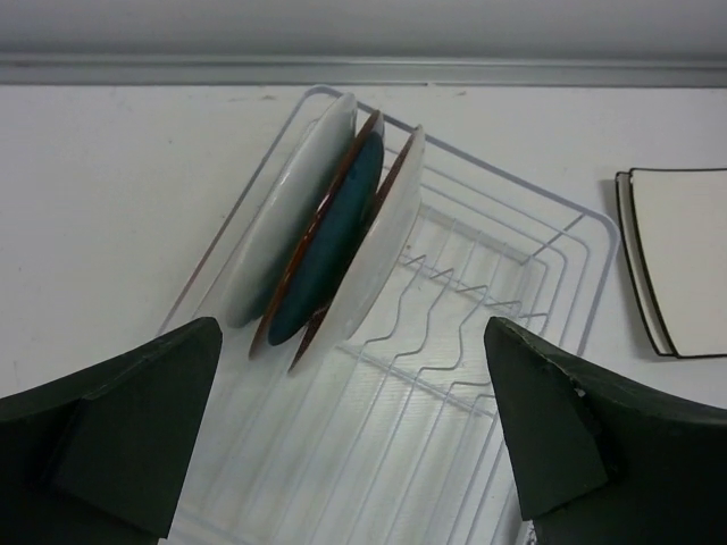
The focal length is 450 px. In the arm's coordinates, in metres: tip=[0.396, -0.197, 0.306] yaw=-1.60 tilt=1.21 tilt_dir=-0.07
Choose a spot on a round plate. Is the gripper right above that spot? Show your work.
Round plate: at (299, 190)
Spot straight below the gripper: (329, 392)
Offset right in the image ≈ -0.025 m
Offset up in the image ≈ 0.093 m
Image right, in the arm's axes = (cos(yaw), sin(yaw)) = (cos(-1.60), sin(-1.60)) = (-0.029, -1.000)
Image up, in the arm's axes = (-sin(yaw), cos(yaw)) = (1.000, -0.029)
Move = offset right × image right + offset up × image up = -0.025 × (-0.029, -1.000) + 0.093 × (1.000, -0.029) = (0.094, 0.022) m
Goal = tip + move = (0.396, -0.197) + (0.094, 0.022) = (0.490, -0.175) m
Length of the move = √(0.094² + 0.022²) = 0.097 m
Lined up (within 0.02 m)? 0.097 ≥ 0.02, so no
